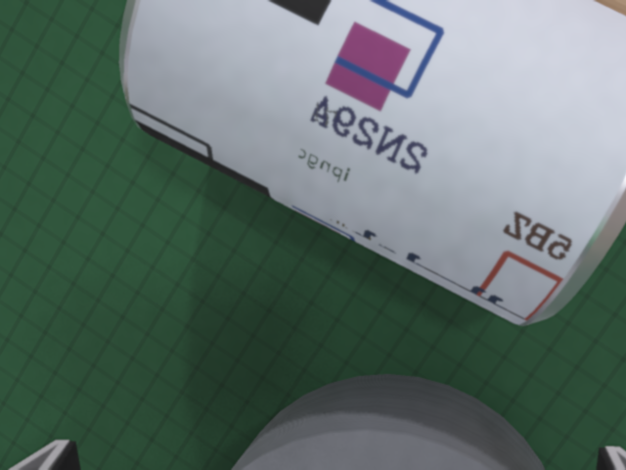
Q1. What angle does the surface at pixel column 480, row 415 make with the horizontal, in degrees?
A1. 90°

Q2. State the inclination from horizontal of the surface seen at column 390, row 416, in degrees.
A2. 90°

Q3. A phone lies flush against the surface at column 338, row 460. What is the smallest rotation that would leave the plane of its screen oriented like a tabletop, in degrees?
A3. 0°

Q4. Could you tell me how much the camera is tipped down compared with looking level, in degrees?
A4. 77°

